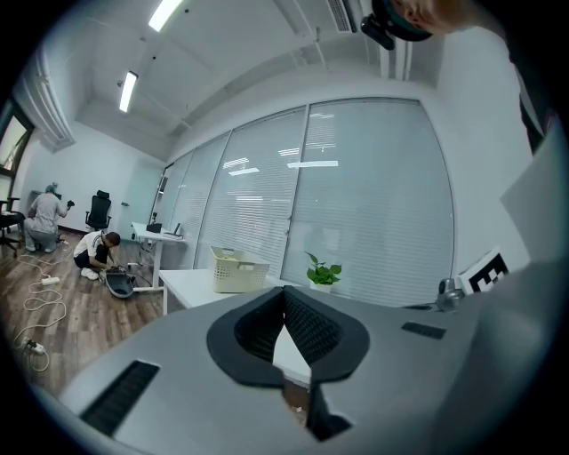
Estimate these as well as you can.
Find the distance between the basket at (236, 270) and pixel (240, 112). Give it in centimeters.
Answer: About 224.0 centimeters.
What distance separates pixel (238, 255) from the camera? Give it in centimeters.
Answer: About 85.1 centimeters from the camera.
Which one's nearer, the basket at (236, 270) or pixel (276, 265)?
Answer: The basket at (236, 270) is nearer the lens.
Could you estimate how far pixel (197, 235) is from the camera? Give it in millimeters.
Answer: Around 1428 millimeters.
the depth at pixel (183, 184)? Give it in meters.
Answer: Around 1.963 meters.
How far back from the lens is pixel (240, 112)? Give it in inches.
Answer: Looks like 64.4 inches.
